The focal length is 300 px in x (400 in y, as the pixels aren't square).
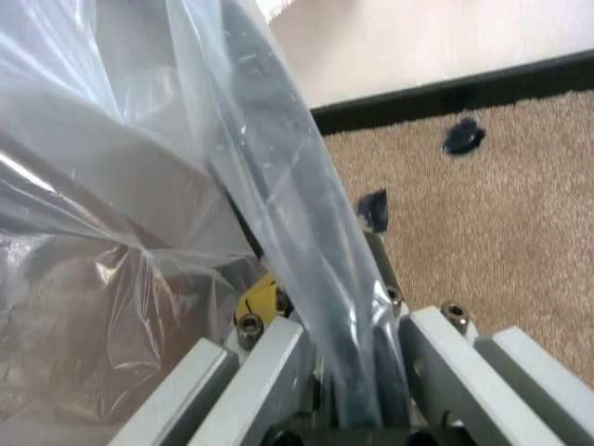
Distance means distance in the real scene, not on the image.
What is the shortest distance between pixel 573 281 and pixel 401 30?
0.995 ft

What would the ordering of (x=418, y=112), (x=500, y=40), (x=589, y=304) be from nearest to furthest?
(x=589, y=304) < (x=500, y=40) < (x=418, y=112)

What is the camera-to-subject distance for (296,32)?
0.43 metres

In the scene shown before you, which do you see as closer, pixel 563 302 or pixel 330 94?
pixel 563 302

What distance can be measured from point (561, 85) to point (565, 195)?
0.13 metres

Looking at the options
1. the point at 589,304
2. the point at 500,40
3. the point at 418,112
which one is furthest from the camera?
the point at 418,112

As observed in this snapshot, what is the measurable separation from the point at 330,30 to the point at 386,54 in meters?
0.08

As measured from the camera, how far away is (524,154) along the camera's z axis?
1.335 ft

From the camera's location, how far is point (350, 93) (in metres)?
0.48

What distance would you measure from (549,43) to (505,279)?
0.778ft

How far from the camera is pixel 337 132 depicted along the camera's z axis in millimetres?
532

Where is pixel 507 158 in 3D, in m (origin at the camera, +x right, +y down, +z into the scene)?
(0.295, -0.068, 0.414)

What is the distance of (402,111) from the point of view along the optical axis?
0.48m

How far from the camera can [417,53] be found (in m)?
0.42

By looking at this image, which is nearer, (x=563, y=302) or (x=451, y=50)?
(x=563, y=302)

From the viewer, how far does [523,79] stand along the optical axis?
0.41 meters

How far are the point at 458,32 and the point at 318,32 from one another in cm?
18.4

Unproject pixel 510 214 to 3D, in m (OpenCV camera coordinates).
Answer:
(0.281, -0.009, 0.387)

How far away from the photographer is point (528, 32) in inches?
14.97

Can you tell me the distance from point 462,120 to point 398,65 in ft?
0.39

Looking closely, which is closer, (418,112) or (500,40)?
(500,40)

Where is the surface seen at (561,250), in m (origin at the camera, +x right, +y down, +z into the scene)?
(0.314, 0.023, 0.350)

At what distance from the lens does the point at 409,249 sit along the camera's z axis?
0.42m
